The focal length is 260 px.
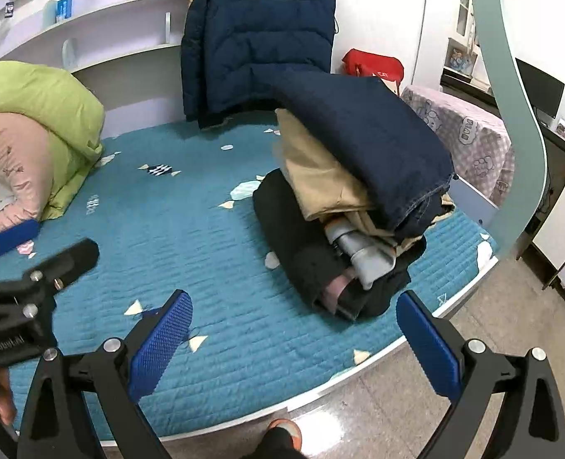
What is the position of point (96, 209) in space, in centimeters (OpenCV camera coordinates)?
(-54.4, -5.2, 60.1)

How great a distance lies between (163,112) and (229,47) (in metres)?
0.521

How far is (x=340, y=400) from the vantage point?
652mm

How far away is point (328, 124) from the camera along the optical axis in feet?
1.044

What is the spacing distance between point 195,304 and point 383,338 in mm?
332

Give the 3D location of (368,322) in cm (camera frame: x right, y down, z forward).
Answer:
(14.6, 16.0, 40.2)

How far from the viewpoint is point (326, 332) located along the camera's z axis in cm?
39.1

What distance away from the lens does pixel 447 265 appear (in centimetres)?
49.3

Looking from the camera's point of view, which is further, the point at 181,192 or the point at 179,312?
the point at 181,192

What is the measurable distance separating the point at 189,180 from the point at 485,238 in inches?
34.05

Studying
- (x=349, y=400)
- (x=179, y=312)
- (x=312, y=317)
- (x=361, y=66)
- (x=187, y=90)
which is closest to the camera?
(x=179, y=312)

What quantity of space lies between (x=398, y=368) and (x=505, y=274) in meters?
0.911

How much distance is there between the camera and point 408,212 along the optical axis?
0.264 meters

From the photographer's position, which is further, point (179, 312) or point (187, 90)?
point (187, 90)

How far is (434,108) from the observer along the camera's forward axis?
2.202ft

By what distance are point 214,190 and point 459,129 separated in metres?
0.771

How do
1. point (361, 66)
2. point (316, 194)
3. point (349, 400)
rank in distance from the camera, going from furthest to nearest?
point (361, 66)
point (349, 400)
point (316, 194)

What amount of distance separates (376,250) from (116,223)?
0.607 meters

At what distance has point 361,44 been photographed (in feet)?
3.888

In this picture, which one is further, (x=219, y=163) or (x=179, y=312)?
(x=219, y=163)

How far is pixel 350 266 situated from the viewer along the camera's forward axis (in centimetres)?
35.4

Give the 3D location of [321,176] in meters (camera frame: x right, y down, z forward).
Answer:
(0.052, -0.071, 0.336)

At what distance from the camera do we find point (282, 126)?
41.4cm
